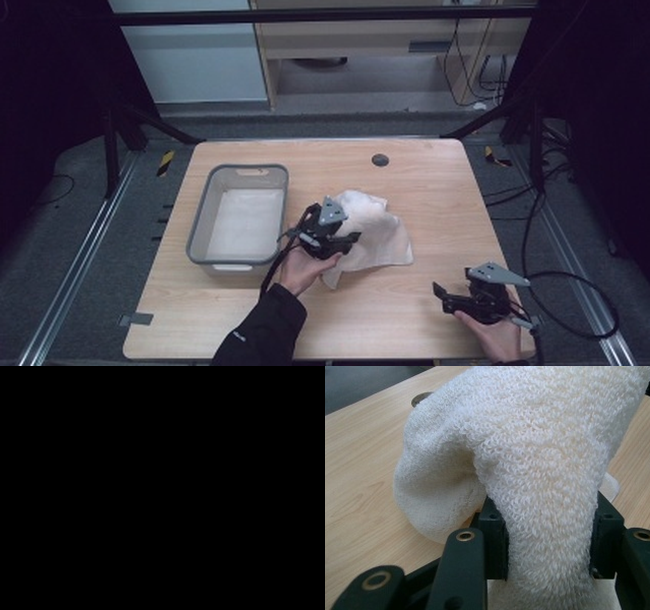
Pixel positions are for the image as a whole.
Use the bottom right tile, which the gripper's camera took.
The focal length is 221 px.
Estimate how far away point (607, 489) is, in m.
0.254
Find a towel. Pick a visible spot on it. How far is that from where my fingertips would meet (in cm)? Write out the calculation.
Where the fingertips would meet: at (537, 502), depth ≈ 11.4 cm
Towel: at (532, 468), depth ≈ 7.6 cm
Ahead = object depth - fingertip depth = 7.6 - 11.4 = -3.8 cm
Right of the fingertips ≈ -0.5 cm
Down from the fingertips ≈ -1.4 cm
Distance = √(ahead² + right² + down²) = √((-3.8)² + (-0.5)² + (-1.4)²) = 4.1 cm
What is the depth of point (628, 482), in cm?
26.3
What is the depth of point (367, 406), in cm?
35.4
